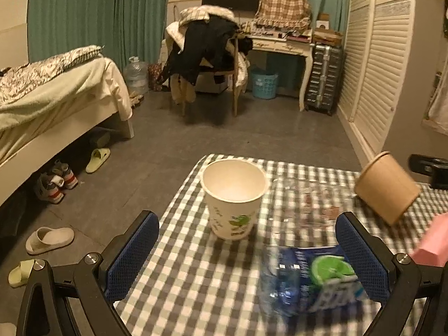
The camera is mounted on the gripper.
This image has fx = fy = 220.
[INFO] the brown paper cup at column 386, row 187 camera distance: 255 millimeters
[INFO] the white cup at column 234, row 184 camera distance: 242 millimeters
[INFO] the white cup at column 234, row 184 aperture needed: 62 millimeters
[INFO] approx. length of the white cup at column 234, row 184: 95 millimeters
